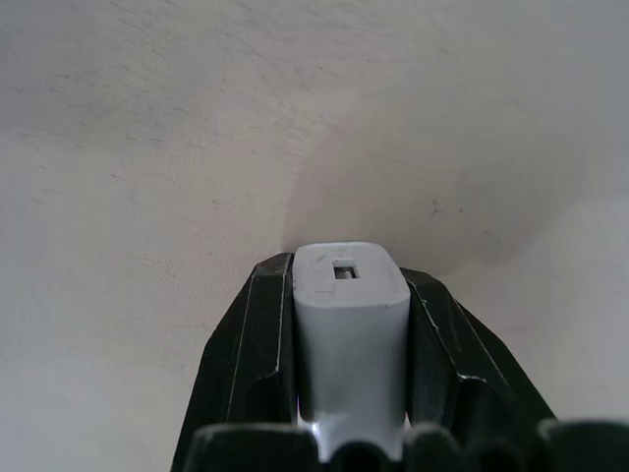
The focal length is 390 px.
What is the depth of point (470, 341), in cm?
6.6
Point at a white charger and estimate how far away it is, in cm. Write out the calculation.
Location: (350, 289)
Edges: (301, 354), (405, 349)
Size in pixels = √((405 - 301)² + (354 - 349)²) = 104 px
Actual size ≈ 2.0 cm
Distance = focal length · actual size / size in pixels = 390 · 2.0 / 104 = 7.5 cm
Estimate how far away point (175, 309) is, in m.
0.110
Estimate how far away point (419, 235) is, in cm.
10.0
